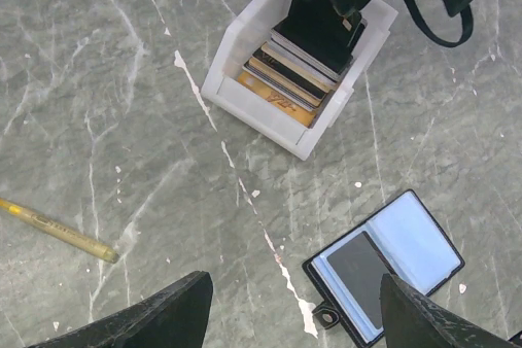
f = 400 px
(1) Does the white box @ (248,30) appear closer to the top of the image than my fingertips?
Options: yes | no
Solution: yes
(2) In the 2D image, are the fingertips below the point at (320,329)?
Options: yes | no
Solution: no
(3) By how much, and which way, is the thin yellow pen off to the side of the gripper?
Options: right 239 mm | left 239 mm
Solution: left 239 mm
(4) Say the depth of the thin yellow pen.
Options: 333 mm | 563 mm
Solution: 333 mm
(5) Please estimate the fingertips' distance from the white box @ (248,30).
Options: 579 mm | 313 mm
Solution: 313 mm
